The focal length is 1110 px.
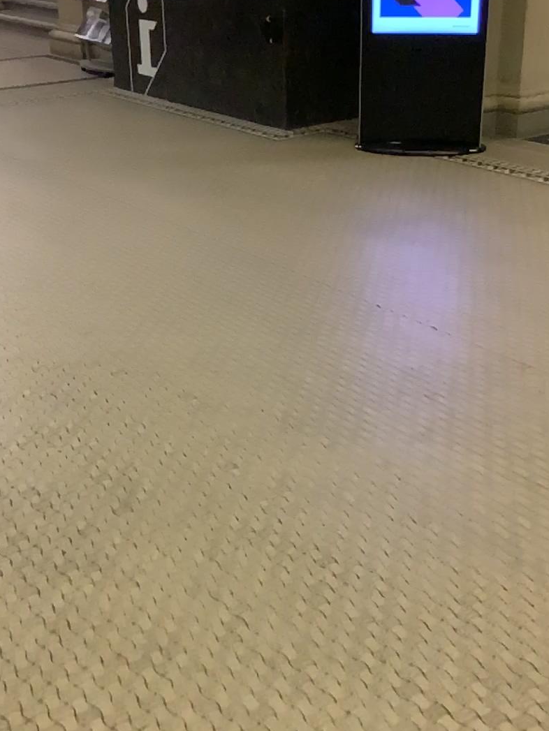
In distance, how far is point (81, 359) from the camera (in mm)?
3849

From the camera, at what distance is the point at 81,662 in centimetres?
230

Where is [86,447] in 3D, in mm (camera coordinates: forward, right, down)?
(3224, -547, 241)

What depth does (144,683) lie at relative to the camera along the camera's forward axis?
223cm

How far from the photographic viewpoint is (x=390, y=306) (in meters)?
4.29

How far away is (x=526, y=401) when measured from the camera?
3.49 m

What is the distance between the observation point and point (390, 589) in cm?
254

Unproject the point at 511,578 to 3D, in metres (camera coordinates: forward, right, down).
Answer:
(2.57, 0.55, 0.50)

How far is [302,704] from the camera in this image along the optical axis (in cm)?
216

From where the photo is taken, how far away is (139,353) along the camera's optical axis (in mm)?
3884

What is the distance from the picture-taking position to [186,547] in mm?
2717

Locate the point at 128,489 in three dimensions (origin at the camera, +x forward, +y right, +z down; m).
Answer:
(2.99, -0.39, 0.34)

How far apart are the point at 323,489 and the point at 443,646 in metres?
0.73
